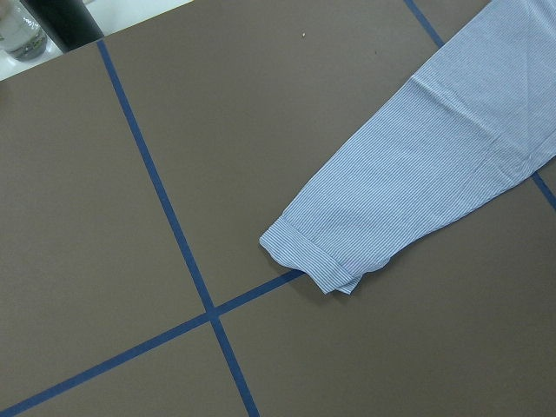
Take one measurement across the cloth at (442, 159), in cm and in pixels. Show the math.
Physical size ≈ 16.5 cm
Edges: (388, 101), (482, 203)
Apparent size = √((482 − 388)² + (203 − 101)²) = 139 px
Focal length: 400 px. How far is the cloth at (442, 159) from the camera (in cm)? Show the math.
Distance = focal length × physical size / apparent size = 400 × 16.5 / 139 = 47.5 cm
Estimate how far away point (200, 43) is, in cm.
54.0
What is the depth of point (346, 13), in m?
0.545
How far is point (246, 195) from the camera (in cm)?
47.6
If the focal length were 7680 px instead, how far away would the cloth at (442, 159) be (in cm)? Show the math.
Distance = focal length × physical size / apparent size = 7680 × 16.5 / 139 = 911.7 cm
